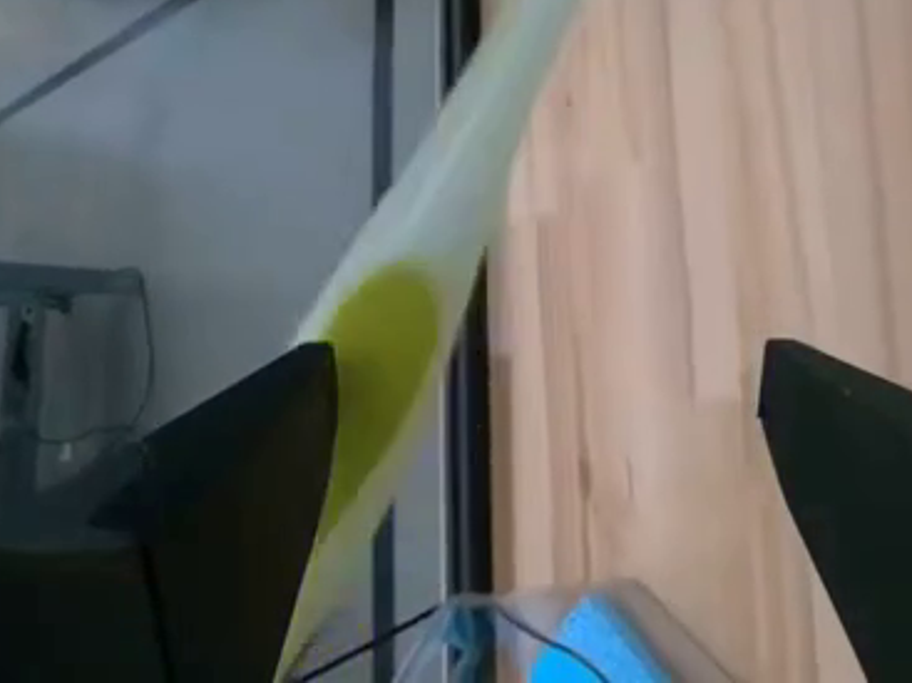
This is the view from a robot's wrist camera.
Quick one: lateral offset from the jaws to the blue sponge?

43 millimetres to the right.

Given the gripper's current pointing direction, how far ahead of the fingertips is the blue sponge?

202 millimetres.

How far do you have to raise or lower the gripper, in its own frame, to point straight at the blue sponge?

251 millimetres down.

